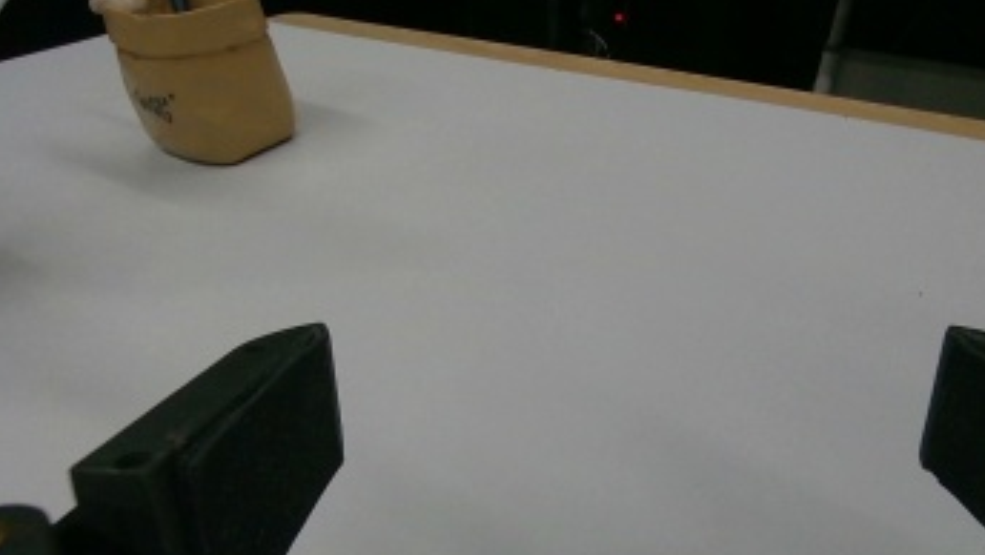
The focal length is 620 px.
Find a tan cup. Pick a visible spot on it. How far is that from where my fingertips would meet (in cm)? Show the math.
Where the fingertips would meet: pixel (623, 359), depth ≈ 11.2 cm
Tan cup: pixel (207, 87), depth ≈ 31.1 cm
Ahead = object depth - fingertip depth = 31.1 - 11.2 = 19.9 cm
Right of the fingertips ≈ -19.3 cm
Down from the fingertips ≈ -12.5 cm
Total distance = √(ahead² + right² + down²) = √(19.9² + (-19.3)² + (-12.5)²) = 30.4 cm
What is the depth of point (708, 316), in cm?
23.1
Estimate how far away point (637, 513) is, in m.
0.17
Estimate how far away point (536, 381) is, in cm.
20.5
